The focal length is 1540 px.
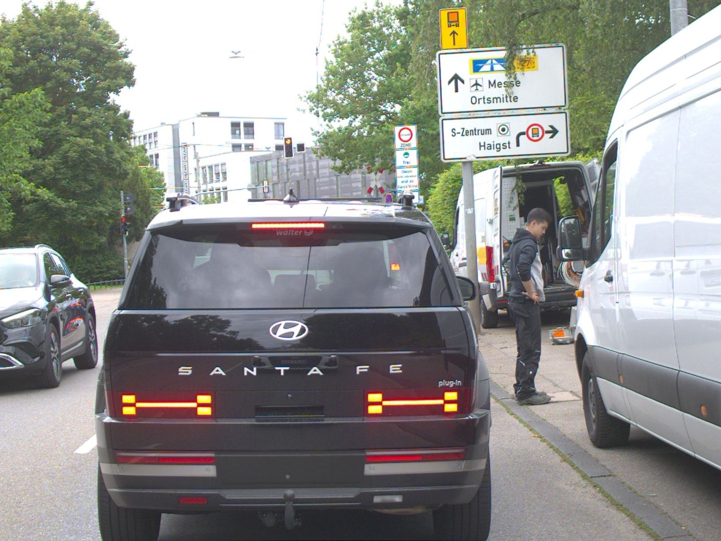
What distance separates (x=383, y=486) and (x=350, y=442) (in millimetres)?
233

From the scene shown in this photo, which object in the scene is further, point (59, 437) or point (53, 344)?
point (53, 344)

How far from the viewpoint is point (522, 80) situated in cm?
2397

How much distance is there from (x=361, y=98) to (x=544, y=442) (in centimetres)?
5288

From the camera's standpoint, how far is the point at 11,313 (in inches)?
657

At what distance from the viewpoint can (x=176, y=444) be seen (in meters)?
6.66

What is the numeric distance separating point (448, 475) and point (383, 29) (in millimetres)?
58105

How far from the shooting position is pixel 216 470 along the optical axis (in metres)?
6.66

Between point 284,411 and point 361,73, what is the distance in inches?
2314

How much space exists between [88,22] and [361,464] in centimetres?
5554

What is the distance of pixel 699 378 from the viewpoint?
7779 millimetres

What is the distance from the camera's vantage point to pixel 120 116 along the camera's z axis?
59.9 meters

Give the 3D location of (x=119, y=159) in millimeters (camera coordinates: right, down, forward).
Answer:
(-9428, -4298, 60243)

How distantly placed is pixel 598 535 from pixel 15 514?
324cm

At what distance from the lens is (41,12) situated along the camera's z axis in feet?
200

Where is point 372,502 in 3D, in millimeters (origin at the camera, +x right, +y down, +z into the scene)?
(52, 993, 6681)

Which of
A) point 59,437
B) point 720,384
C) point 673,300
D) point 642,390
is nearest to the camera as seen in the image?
point 720,384

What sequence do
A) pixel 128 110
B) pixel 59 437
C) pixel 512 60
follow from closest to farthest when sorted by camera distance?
1. pixel 59 437
2. pixel 512 60
3. pixel 128 110

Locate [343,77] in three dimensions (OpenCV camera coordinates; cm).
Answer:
(-72, -814, 6547)

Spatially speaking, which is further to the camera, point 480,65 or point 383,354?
point 480,65

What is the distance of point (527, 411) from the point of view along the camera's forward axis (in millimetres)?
13801

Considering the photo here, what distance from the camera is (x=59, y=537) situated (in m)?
8.04

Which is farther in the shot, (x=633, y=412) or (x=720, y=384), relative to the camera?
(x=633, y=412)
